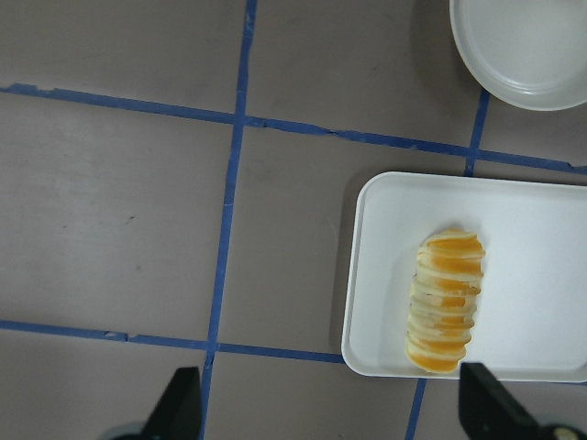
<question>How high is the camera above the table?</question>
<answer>around 42.6 cm</answer>
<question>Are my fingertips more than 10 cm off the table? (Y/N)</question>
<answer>Y</answer>
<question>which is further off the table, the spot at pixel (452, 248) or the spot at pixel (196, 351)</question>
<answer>the spot at pixel (452, 248)</answer>
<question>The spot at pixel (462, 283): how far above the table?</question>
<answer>around 4.1 cm</answer>
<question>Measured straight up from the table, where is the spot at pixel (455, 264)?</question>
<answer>around 4.0 cm</answer>
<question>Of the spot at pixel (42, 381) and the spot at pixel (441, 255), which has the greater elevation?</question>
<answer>the spot at pixel (441, 255)</answer>
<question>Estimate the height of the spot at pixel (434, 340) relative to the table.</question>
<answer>around 4.2 cm</answer>
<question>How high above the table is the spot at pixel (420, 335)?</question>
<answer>around 3.5 cm</answer>
